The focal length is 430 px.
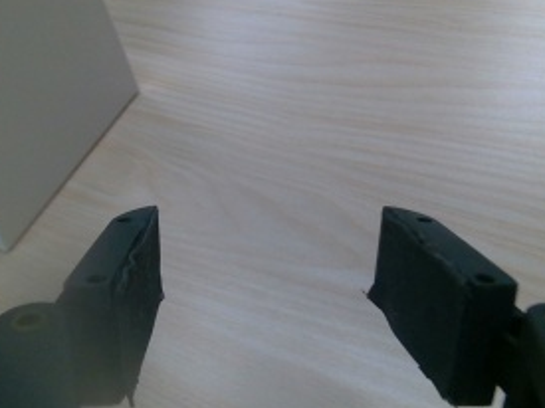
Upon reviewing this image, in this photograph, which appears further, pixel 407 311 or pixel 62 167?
pixel 62 167

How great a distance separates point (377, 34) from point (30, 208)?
0.23m

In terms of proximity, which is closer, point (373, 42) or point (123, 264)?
point (123, 264)

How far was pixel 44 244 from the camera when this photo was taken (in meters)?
0.21

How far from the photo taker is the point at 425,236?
0.09 metres

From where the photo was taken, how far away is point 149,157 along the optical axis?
235 millimetres

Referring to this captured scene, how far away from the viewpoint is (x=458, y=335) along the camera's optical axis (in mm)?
75

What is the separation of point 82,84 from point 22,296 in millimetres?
112

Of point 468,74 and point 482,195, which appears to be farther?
point 468,74

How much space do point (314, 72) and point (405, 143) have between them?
74 mm

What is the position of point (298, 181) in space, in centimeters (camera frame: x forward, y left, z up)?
(21.9, -1.2, 1.1)

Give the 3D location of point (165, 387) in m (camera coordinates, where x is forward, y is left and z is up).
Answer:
(0.167, 0.043, -0.073)

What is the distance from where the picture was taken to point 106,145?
242 mm

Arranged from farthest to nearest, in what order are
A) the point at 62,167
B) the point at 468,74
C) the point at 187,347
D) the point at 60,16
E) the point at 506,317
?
the point at 468,74, the point at 62,167, the point at 60,16, the point at 187,347, the point at 506,317

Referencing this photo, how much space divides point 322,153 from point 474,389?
161 mm

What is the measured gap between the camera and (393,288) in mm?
97

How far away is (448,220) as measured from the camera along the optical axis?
20.1 cm

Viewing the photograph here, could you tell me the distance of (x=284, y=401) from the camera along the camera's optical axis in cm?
16.2

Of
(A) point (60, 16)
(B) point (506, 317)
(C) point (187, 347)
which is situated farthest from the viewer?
(A) point (60, 16)

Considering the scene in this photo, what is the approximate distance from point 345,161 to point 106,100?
13.8 centimetres

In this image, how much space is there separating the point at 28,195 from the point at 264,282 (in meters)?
0.13

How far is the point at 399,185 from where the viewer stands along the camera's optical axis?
0.700 ft

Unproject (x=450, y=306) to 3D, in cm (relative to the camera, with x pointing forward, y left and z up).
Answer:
(7.7, -3.0, -1.8)
